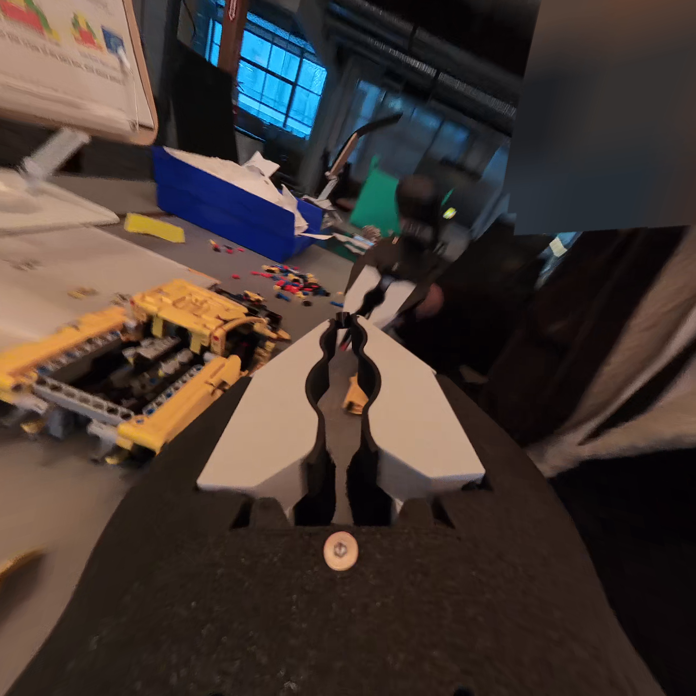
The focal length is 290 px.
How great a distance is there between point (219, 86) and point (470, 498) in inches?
72.31

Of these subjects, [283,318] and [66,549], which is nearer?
[66,549]

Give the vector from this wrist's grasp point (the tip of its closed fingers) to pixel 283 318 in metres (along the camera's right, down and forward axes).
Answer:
(-0.091, -0.027, 0.259)

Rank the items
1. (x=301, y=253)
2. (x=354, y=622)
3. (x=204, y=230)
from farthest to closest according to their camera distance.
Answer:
(x=301, y=253) → (x=204, y=230) → (x=354, y=622)

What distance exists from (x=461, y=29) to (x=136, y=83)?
18.012ft

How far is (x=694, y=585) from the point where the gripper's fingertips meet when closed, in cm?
23.6

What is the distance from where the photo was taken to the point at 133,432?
154 millimetres

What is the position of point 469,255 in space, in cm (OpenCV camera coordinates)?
(61.1, -46.5, 147.2)

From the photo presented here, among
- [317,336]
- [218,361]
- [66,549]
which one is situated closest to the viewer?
[317,336]

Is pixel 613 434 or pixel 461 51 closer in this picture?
pixel 613 434

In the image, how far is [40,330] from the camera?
208 millimetres

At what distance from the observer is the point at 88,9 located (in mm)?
341

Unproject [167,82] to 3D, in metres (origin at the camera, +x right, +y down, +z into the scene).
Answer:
(-0.386, -0.570, 0.626)

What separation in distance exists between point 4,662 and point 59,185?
63.4cm

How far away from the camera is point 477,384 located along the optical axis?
426mm

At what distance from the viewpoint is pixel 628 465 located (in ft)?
0.698

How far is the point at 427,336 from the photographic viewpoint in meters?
0.419

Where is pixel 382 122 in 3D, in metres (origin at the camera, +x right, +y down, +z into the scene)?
(0.177, -1.143, 1.479)

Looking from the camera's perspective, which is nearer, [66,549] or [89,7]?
[66,549]

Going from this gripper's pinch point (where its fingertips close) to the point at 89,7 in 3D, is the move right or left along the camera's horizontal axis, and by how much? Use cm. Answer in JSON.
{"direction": "left", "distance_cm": 30.2}

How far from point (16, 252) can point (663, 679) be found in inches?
23.31

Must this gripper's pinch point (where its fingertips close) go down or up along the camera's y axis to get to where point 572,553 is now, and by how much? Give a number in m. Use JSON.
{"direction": "down", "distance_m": 0.052}

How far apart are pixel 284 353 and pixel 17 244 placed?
1.336 ft

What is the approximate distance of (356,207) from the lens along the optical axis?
56.22 inches

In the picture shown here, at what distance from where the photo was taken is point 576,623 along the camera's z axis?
0.043 meters

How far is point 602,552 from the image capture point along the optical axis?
19.8 cm

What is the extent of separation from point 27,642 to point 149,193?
745mm
